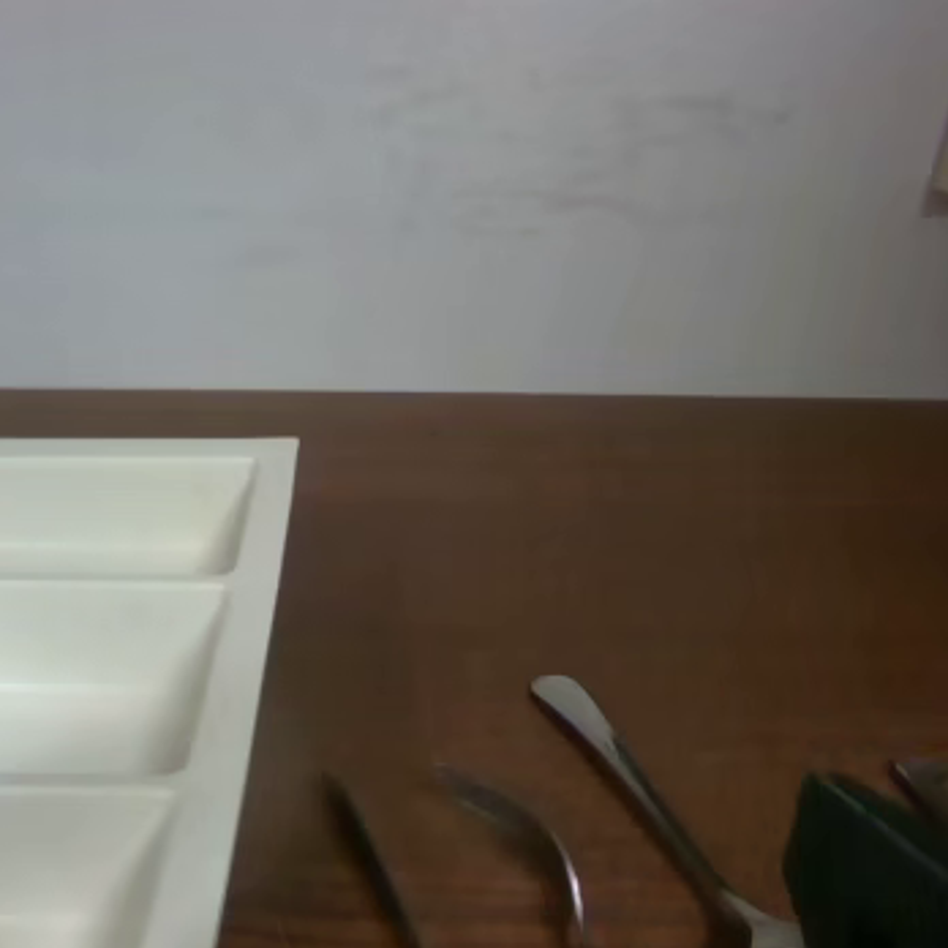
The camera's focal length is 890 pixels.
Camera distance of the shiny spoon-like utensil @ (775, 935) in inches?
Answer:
The camera is 10.2 inches from the shiny spoon-like utensil @ (775, 935).
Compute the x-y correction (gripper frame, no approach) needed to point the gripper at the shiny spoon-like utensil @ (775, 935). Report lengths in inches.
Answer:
About 4.9 inches to the right and 6.2 inches down.
